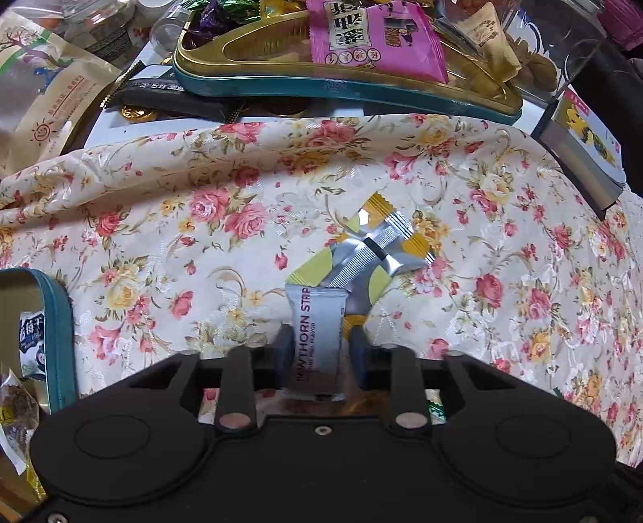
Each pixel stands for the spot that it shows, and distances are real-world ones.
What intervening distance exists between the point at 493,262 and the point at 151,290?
0.230 metres

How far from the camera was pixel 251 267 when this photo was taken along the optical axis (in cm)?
17.6

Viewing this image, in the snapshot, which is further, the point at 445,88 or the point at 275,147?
the point at 445,88

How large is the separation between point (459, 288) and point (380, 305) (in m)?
0.055

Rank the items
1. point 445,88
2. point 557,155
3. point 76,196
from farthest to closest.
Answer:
point 557,155
point 445,88
point 76,196

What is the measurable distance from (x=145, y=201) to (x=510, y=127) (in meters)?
0.294

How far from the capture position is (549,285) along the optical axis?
19.1cm

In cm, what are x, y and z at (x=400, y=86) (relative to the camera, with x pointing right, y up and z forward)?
(5.3, 12.2, 17.9)

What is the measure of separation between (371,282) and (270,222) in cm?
7.3

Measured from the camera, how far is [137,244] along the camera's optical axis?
6.77 inches

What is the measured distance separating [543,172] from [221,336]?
1.013 ft

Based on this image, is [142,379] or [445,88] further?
[445,88]

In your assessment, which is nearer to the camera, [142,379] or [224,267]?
[142,379]

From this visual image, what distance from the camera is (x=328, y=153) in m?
0.190

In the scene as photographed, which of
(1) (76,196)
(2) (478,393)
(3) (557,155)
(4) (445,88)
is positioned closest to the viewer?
(2) (478,393)

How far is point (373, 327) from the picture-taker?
170 mm

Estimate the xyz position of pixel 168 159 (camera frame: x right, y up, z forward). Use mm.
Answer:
(-89, 58, 147)

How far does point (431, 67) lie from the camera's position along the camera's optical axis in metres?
0.181

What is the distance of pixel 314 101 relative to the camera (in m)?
0.204

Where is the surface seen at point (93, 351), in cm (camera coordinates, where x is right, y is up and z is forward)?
(-15.3, -5.9, 14.8)

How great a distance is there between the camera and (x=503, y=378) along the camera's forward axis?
72mm

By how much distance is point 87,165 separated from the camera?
13.8cm

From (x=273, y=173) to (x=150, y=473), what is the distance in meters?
0.183
